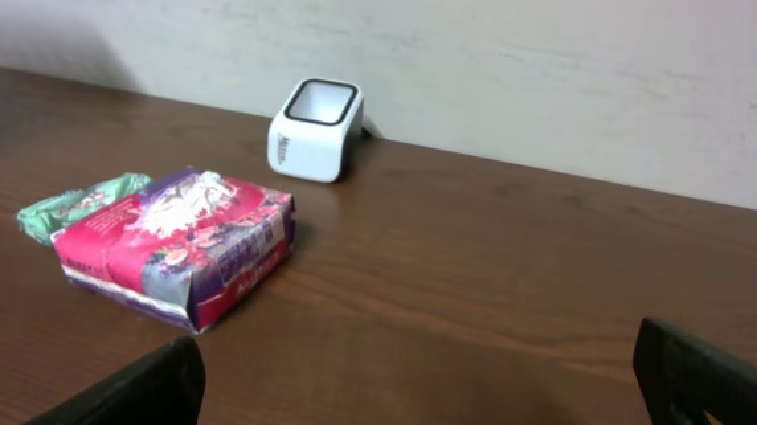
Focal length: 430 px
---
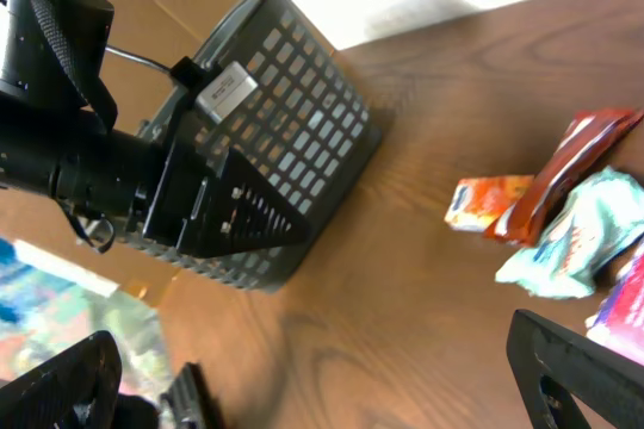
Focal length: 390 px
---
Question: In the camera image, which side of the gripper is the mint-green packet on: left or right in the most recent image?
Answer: Right

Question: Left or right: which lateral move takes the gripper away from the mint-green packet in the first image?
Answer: Right

